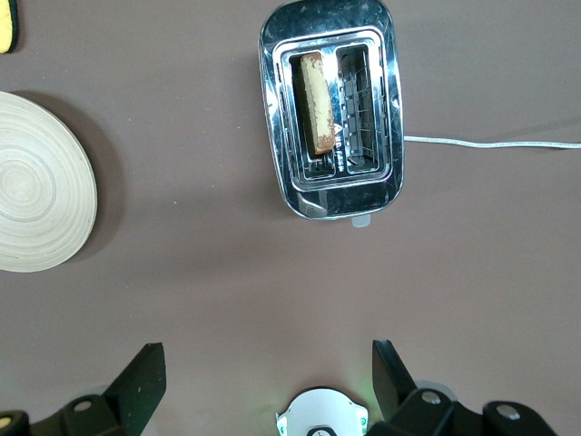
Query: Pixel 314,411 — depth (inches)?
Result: I'd estimate 26.4in.
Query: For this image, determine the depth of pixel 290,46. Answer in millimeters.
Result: 379mm.
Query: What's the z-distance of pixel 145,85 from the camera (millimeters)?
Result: Around 567mm.
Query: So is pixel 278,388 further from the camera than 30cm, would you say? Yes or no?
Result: yes
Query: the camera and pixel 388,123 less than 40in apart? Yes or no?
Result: yes
